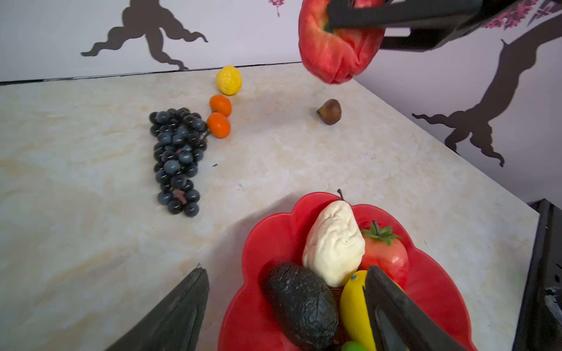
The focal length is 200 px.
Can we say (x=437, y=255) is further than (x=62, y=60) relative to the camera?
No

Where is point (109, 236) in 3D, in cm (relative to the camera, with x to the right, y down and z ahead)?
(-19.8, 7.2, 22.3)

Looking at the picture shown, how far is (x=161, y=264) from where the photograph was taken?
217 mm

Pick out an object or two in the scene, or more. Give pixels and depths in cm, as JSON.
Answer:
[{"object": "red apple", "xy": [331, 51], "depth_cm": 14.3}]

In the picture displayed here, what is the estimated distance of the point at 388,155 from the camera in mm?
451

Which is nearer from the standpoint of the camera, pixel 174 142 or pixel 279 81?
pixel 174 142

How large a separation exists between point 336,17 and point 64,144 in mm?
384

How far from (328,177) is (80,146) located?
0.389 meters

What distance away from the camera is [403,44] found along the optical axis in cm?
18.4

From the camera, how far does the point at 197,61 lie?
51.7cm

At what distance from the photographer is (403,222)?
33.8 centimetres

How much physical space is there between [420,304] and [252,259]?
8.27 inches

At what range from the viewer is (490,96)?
19.30 inches

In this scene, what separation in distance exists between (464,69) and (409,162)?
29.8 centimetres

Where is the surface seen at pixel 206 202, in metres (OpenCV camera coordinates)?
(-0.108, 0.045, 0.276)

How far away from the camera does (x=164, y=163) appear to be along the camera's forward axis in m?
0.261

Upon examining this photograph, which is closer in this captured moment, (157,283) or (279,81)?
(157,283)

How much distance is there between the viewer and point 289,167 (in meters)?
0.356
